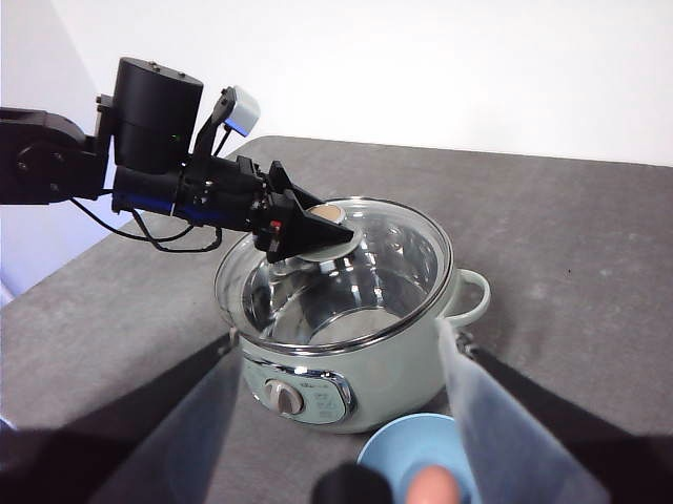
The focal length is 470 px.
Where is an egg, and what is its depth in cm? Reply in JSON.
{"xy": [433, 485], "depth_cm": 37.9}
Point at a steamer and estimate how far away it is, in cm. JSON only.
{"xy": [358, 368], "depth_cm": 39.0}
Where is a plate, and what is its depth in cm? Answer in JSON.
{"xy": [394, 450], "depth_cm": 41.1}
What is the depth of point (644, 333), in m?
0.489
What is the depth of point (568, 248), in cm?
60.8
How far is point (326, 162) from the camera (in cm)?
95.4
